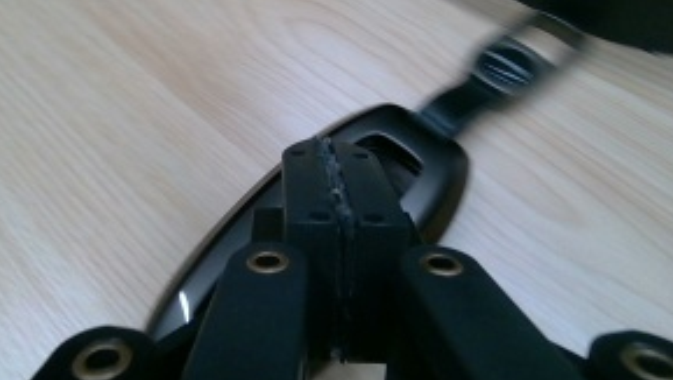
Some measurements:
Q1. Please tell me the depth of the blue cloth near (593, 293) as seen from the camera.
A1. This image doesn't seem to have a blue cloth in it.

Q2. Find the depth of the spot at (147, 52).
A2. It's roughly 6.2 inches from the lens.

